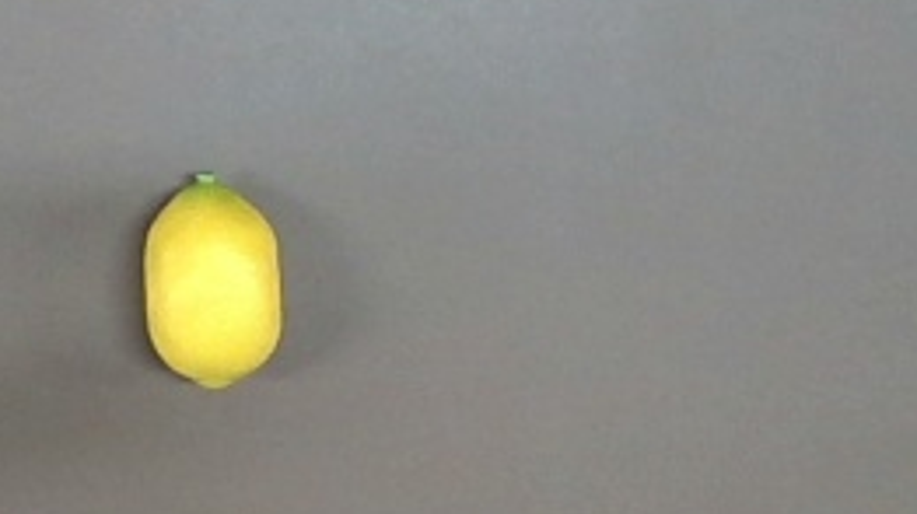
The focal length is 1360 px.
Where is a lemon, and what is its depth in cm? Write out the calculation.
Location: (211, 250)
Endpoints: (213, 180), (213, 386)
Size in pixels = 386 - 180 = 206 px
Real size ≈ 8.9 cm
Depth = focal length · real size / size in pixels = 1360 · 8.9 / 206 = 58.8 cm
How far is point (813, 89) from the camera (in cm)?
62.5
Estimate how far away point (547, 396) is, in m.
0.637
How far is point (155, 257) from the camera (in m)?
0.582
